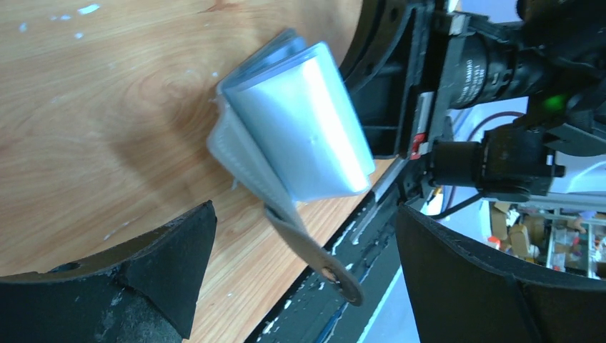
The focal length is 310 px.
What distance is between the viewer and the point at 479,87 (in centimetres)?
20.6

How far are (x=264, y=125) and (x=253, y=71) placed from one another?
38mm

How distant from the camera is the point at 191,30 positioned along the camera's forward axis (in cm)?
17.3

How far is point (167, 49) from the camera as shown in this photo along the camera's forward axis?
0.164m

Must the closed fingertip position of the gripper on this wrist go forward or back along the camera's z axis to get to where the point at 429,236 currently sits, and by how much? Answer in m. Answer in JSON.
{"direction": "back", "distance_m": 0.042}

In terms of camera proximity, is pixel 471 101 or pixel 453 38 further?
pixel 471 101

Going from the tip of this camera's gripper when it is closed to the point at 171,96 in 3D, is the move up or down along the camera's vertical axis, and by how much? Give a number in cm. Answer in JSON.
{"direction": "up", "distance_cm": 6.0}

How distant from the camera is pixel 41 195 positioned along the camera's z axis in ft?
0.419

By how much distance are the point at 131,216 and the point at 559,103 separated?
28.9cm

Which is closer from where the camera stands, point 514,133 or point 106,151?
point 106,151

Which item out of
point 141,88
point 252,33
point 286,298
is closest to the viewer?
point 141,88

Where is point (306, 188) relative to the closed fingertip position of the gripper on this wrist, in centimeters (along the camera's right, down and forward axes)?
(0.0, -0.8, 5.8)

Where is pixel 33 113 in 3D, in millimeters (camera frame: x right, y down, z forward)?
(-112, -25, 125)

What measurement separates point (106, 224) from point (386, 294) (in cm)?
31.4

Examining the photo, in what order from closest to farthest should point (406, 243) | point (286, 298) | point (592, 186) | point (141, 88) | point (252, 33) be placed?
point (406, 243) → point (141, 88) → point (252, 33) → point (286, 298) → point (592, 186)

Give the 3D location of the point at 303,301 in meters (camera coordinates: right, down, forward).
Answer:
(-0.004, 0.107, 0.260)

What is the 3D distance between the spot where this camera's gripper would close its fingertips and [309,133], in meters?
0.053

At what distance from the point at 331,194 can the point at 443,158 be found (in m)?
0.266

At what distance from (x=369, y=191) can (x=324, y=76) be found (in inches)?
7.33

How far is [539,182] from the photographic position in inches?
13.34

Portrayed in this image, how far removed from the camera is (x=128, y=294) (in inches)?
2.97

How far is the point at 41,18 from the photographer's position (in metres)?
0.125

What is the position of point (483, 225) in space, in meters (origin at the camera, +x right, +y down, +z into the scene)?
(0.436, 0.127, 0.766)

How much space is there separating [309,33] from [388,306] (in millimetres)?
316

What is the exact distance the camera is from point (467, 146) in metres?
0.401

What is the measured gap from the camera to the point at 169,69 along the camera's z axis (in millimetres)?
165

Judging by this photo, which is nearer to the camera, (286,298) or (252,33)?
(252,33)
